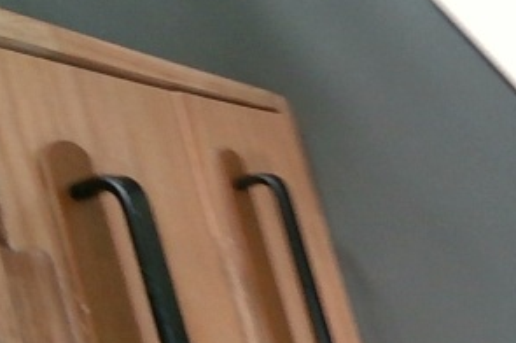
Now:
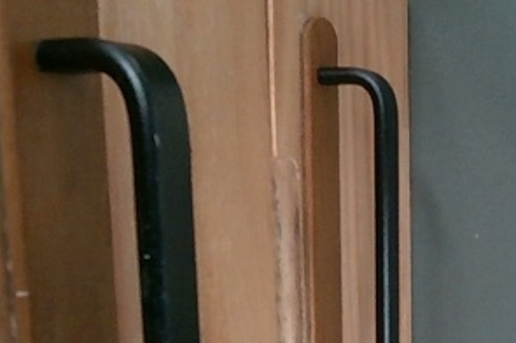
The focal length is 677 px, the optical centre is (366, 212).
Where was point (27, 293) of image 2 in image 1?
[89, 310]
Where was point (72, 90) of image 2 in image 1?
[89, 207]
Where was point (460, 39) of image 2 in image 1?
[339, 142]
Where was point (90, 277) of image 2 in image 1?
[118, 304]
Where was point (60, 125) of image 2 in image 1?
[87, 226]
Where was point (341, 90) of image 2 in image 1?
[252, 190]
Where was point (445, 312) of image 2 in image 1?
[387, 341]
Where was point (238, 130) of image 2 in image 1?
[188, 224]
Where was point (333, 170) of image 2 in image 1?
[262, 245]
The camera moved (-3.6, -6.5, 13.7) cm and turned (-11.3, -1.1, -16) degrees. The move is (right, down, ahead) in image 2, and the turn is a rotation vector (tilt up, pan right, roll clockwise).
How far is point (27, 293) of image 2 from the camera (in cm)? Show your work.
Same point in image 1: (89, 310)
Lens distortion: small
Corrected for the turn = (89, 310) rotated by (11.3, 1.1, 16) degrees = (106, 99)
Disparity in y = 99 - 293 = -194 px
Pixels from centre = 99 - 212 = -113 px
Depth = (focal length · move down - pixels from centre · move ahead) / disparity = (677 · (-6.5) - (-113) · 13.7) / (-194) = (-4400.5 - (-1548.1)) / (-194) = -2852.4 / (-194) = 14.7 cm
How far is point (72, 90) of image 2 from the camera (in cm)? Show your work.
Same point in image 1: (89, 207)
Lens distortion: small
Corrected for the turn = (89, 207) rotated by (11.3, 1.1, 16) degrees = (126, -3)
Disparity in y = -3 - 90 = -93 px
Pixels from centre = -3 - 212 = -215 px
Depth = (focal length · move down - pixels from centre · move ahead) / disparity = (677 · (-6.5) - (-215) · 13.7) / (-93) = (-4400.5 - (-2945.5)) / (-93) = -1455 / (-93) = 15.6 cm
